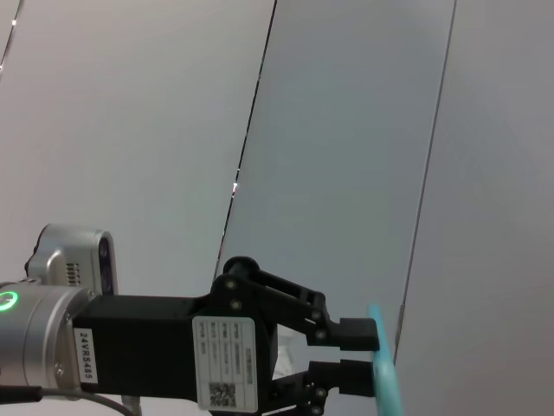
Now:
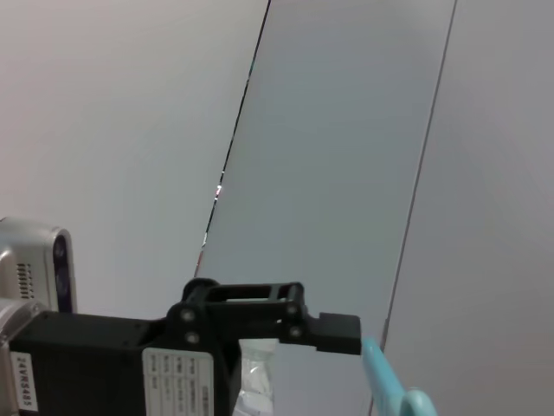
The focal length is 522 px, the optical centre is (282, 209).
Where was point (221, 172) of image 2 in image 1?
[236, 169]
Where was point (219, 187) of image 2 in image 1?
[235, 185]
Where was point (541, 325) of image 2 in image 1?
[552, 304]
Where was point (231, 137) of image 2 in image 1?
[245, 134]
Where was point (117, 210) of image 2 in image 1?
[138, 210]
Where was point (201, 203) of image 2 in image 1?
[218, 200]
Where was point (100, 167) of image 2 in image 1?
[121, 170]
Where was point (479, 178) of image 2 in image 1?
[488, 164]
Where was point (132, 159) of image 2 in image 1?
[151, 160]
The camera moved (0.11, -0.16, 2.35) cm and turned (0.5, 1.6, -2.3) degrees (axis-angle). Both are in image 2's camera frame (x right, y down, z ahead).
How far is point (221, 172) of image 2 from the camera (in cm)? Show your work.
In image 1: (236, 169)
Lens distortion: small
Corrected for the turn = (236, 169) rotated by (-0.5, -1.6, 2.3) degrees = (223, 171)
Parallax in x = 223 - 221 = 2 px, too small to triangulate
Depth ≈ 91.8 cm
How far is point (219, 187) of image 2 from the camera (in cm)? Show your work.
In image 1: (235, 185)
Lens distortion: small
Corrected for the turn = (235, 185) rotated by (-0.5, -1.6, 2.3) degrees = (221, 187)
Parallax in x = 221 - 219 = 2 px, too small to triangulate
Depth ≈ 91.5 cm
